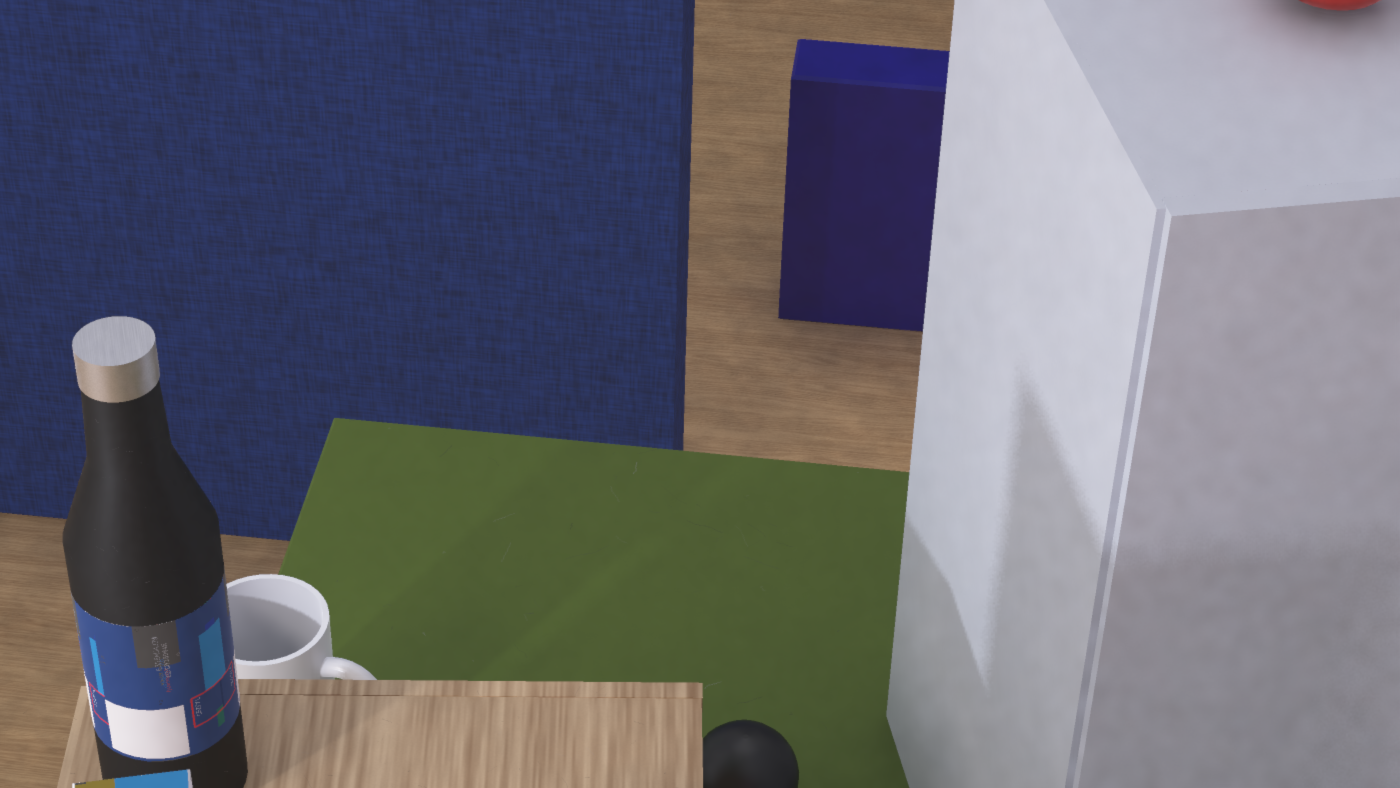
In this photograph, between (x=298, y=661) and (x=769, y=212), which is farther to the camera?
(x=769, y=212)

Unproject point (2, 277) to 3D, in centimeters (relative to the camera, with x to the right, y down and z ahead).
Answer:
(-71.4, -11.9, 273.7)

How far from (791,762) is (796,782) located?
1.2 cm

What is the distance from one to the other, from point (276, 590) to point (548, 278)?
1.31m

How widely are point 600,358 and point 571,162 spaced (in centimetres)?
23.7

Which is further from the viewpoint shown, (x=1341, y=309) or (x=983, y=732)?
(x=983, y=732)

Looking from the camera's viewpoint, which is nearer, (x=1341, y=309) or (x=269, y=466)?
(x=1341, y=309)

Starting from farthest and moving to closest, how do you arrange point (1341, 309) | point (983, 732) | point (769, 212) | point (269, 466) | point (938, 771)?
1. point (769, 212)
2. point (269, 466)
3. point (938, 771)
4. point (983, 732)
5. point (1341, 309)

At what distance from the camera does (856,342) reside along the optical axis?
10.591ft

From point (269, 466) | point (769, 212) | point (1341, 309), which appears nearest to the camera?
point (1341, 309)

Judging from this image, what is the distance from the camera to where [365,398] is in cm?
278.1

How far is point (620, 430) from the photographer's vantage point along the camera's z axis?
2767mm

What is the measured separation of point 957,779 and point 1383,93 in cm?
44.7

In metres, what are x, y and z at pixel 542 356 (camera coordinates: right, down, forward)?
(-0.160, -0.038, 2.718)

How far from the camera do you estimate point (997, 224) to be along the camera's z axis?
113.3cm

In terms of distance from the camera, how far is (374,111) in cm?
255.6

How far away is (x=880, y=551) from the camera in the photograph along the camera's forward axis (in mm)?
1550

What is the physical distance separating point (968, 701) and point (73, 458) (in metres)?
1.81

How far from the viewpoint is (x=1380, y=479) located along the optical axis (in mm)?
1022

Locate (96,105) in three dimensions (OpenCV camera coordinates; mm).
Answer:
(-585, -280, 2590)

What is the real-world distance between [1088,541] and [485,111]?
1572 mm

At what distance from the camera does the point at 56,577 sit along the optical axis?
2872 millimetres

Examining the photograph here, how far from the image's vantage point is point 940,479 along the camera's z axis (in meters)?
1.27
